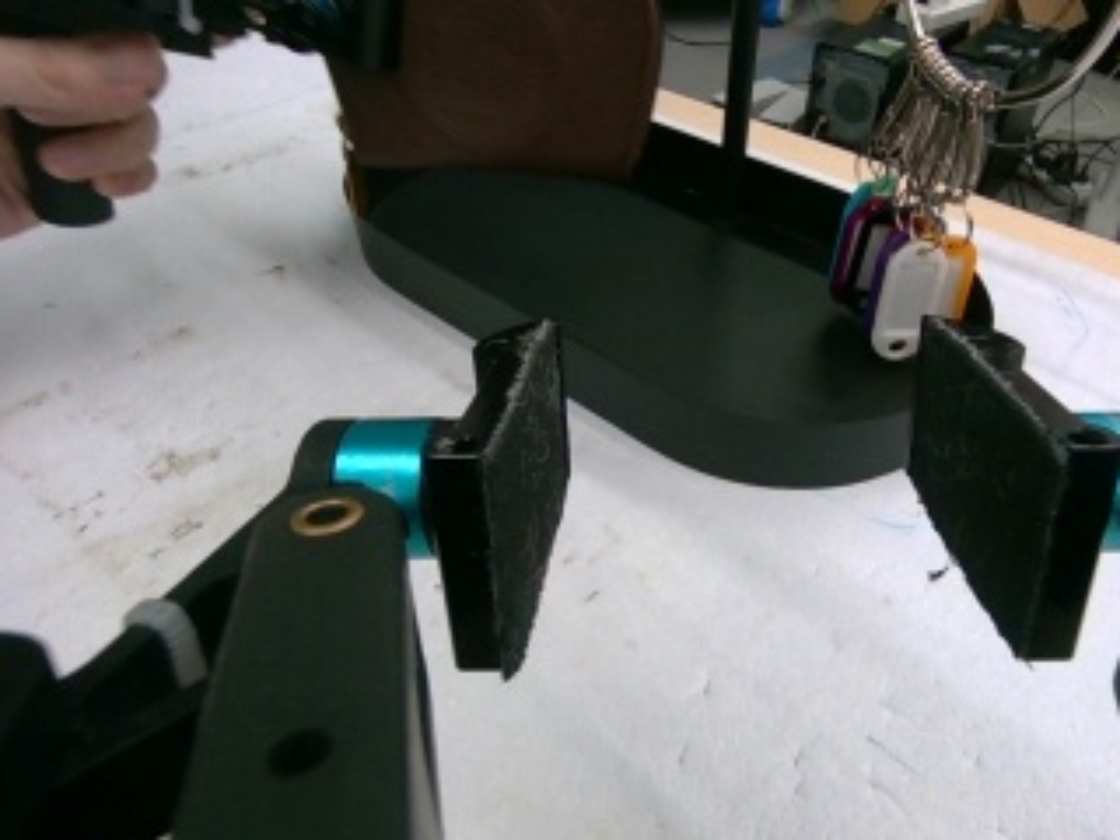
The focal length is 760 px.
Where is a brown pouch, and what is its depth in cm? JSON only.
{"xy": [516, 92], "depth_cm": 25.5}
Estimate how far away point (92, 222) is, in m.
0.273
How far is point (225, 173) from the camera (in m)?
0.396
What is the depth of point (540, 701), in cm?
19.6
